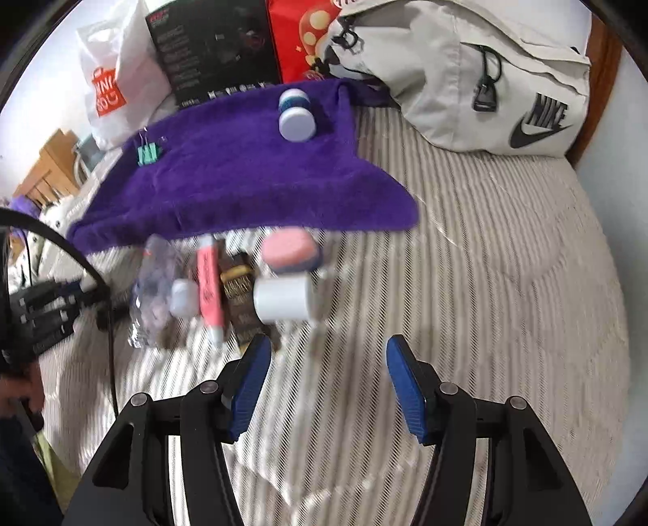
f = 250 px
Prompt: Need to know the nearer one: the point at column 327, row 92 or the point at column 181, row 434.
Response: The point at column 181, row 434 is in front.

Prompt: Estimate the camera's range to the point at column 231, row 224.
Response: Roughly 18.4cm.

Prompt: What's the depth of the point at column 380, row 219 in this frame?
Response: The depth is 17.4cm.

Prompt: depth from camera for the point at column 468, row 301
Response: That's 15.3cm.

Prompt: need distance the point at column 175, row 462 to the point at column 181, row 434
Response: I'd say 12.9cm.

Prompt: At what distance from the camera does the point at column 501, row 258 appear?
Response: Somewhere near 16.4cm.

